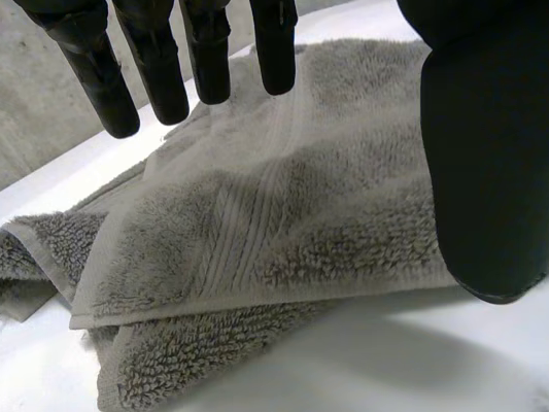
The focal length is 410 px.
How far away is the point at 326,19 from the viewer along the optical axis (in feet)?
2.562

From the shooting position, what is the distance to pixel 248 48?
81.1 cm

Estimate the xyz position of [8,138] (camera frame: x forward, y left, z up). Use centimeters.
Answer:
(57.9, 37.6, 9.6)

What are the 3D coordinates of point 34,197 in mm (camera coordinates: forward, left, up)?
(484, 285, 10)

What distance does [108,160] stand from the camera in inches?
19.45

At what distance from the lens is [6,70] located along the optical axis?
568mm

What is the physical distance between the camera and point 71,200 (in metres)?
0.418

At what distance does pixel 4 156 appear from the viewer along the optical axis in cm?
57.8

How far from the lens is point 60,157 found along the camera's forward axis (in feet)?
2.027

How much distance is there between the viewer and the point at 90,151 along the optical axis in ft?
1.867
